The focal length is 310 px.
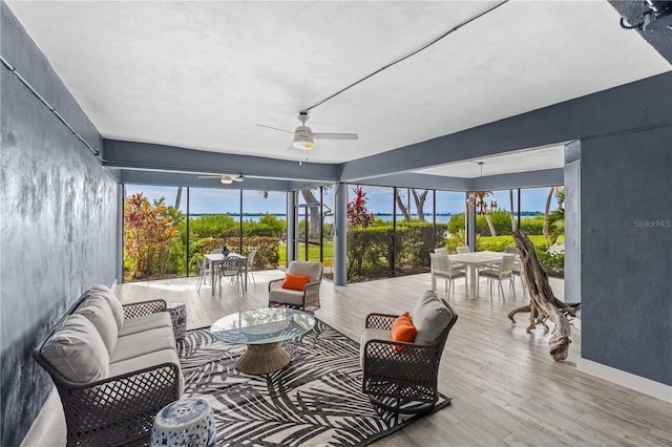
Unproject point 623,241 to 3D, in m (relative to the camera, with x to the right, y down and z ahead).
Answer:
(2.70, 0.17, 2.92)

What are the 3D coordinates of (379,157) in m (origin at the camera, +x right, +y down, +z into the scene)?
(0.85, -1.28, 6.05)

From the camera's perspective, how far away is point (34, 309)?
2.19 meters

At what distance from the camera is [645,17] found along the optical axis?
1.34 metres

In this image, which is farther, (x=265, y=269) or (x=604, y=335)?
(x=265, y=269)

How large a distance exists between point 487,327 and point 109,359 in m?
4.38

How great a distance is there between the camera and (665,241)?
8.86ft

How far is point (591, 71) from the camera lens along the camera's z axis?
264 cm

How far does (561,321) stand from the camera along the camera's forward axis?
348 cm

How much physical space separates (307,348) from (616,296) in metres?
3.21

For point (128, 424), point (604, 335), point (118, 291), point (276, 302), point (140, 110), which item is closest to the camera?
point (128, 424)

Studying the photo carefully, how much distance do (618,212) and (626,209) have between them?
6 centimetres

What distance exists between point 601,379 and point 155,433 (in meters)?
3.79

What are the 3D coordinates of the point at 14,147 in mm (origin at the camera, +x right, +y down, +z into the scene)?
(-1966, -465, 1896)

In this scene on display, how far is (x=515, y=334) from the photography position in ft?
13.6

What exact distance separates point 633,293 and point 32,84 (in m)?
5.21

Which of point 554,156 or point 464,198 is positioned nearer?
point 554,156

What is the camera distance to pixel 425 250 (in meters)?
9.12

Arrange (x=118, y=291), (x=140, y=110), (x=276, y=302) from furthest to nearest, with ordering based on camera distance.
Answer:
(x=118, y=291)
(x=276, y=302)
(x=140, y=110)

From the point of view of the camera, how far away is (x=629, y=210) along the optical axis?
288 cm

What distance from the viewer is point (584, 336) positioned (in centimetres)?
318

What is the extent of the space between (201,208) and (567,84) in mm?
8369

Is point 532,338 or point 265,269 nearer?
point 532,338
